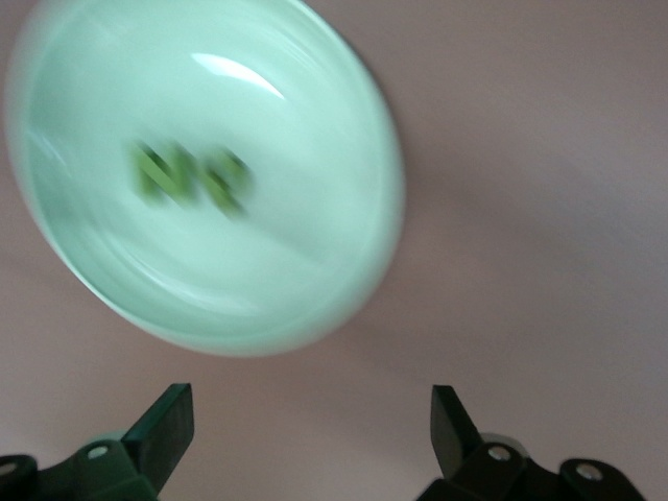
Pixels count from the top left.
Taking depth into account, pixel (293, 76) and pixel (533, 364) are 23cm apart.
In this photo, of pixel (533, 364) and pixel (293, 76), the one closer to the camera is pixel (293, 76).
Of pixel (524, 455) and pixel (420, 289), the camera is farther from pixel (420, 289).
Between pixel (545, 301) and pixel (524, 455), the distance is 16cm.
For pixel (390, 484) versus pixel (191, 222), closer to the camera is pixel (191, 222).
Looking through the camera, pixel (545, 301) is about 24cm away.
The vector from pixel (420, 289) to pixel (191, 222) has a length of 14cm.
